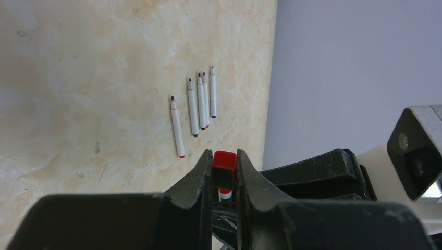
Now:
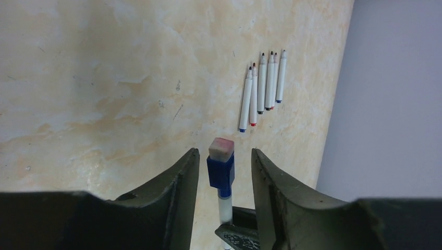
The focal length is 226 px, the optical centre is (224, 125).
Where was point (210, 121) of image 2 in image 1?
[142, 165]
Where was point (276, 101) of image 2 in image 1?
[211, 117]
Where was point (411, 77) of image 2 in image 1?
[331, 65]
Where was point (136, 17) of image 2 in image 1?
[23, 100]
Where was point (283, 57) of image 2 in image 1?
[212, 73]
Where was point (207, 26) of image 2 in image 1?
[120, 75]
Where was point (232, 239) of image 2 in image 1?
moved
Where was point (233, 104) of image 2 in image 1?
[165, 139]
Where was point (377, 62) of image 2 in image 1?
[303, 51]
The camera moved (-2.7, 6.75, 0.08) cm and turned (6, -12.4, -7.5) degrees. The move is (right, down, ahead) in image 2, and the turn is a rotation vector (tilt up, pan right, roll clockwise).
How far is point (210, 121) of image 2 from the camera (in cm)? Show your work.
Match in image 1: (142, 165)
Lens distortion: small
Without the rotation = (142, 165) rotated by (-6, 12.4, 7.5) degrees = (187, 179)
Disparity in y = 179 - 121 = 58 px
Pixels from centre = 179 - 125 = 54 px
Depth = (focal length · move down - pixels from centre · move ahead) / disparity = (226 · 6.75 - 54 · 0.08) / 58 = (1525.5 - 4.32) / 58 = 1521.18 / 58 = 26.2 cm
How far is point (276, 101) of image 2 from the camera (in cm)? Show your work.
Match in image 1: (211, 117)
Lens distortion: small
Without the rotation = (211, 117) rotated by (-6, 12.4, 7.5) degrees = (260, 142)
Disparity in y = 142 - 101 = 41 px
Pixels from centre = 142 - 125 = 17 px
Depth = (focal length · move down - pixels from centre · move ahead) / disparity = (226 · 6.75 - 17 · 0.08) / 41 = (1525.5 - 1.36) / 41 = 1524.14 / 41 = 37.2 cm
